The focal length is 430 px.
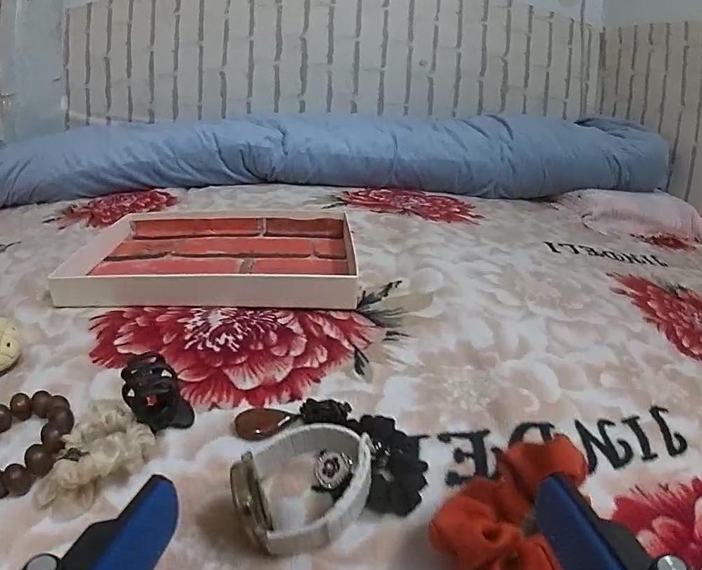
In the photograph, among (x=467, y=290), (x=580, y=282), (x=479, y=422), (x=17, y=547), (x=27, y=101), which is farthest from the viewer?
(x=27, y=101)

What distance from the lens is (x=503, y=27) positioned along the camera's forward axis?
3.924 feet

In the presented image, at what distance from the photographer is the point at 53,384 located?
0.913ft

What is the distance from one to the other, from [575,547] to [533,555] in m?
0.081

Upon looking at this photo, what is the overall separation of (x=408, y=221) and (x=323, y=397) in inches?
17.02

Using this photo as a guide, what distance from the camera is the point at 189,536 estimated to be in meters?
0.177

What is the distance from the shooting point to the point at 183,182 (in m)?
0.913

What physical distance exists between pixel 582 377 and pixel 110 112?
58.41 inches

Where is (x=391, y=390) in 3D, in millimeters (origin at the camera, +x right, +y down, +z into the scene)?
(30, 76, 309)

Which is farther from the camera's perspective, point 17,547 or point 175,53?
point 175,53

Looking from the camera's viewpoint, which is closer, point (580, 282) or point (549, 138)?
point (580, 282)

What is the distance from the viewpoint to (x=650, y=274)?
1.973ft

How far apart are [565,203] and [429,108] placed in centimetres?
58.3

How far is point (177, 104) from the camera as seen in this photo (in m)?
1.231

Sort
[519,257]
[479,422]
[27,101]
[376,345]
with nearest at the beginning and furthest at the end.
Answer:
[479,422] → [376,345] → [519,257] → [27,101]

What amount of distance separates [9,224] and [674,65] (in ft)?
5.715

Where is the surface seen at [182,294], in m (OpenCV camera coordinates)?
(-0.161, 0.006, 0.395)

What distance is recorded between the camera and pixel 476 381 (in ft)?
1.048

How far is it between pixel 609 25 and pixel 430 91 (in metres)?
0.742

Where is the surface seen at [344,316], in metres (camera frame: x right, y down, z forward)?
(-0.006, 0.030, 0.413)

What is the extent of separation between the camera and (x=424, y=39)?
3.978 ft

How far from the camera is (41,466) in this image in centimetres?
19.0
